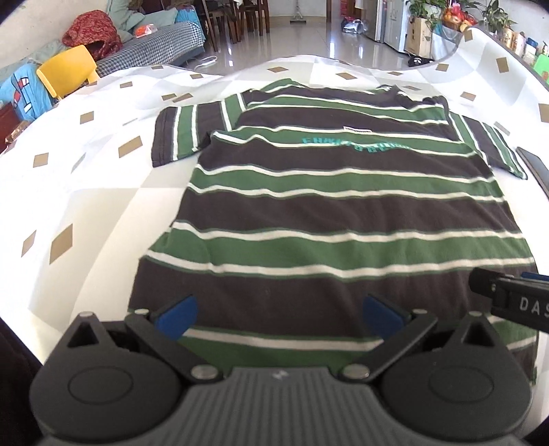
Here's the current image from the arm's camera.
* **more remote of the T-shirt located at (343, 220) and the white tablecloth located at (85, 192):** The white tablecloth
* **distance between the white tablecloth located at (85, 192) and the spot at (279, 64):** 57.1cm
* **camera range to the spot at (229, 327):** 16.3cm
